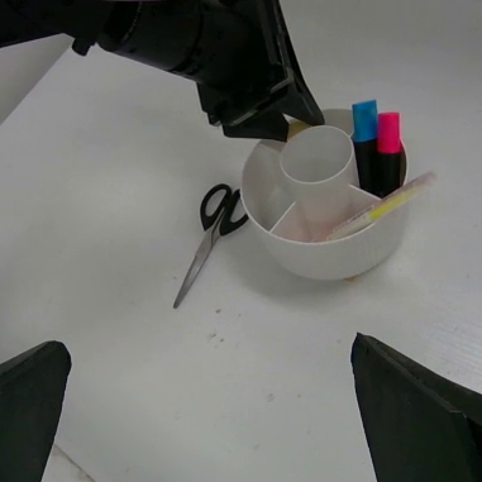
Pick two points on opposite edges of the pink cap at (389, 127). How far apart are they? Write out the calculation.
Actual size: about 3.3 cm
Endpoints: (389, 113), (389, 153)
Apparent size = 153 - 113 = 40 px
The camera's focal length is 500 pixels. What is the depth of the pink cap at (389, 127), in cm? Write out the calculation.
Distance from the camera = focal length * actual size / apparent size = 500 * 3.3 / 40 = 41.2 cm
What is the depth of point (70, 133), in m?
0.730
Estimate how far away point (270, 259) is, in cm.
52.9
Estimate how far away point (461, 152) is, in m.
0.511
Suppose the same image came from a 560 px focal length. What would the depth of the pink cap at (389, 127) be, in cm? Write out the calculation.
Distance from the camera = focal length * actual size / apparent size = 560 * 3.3 / 40 = 46.2 cm
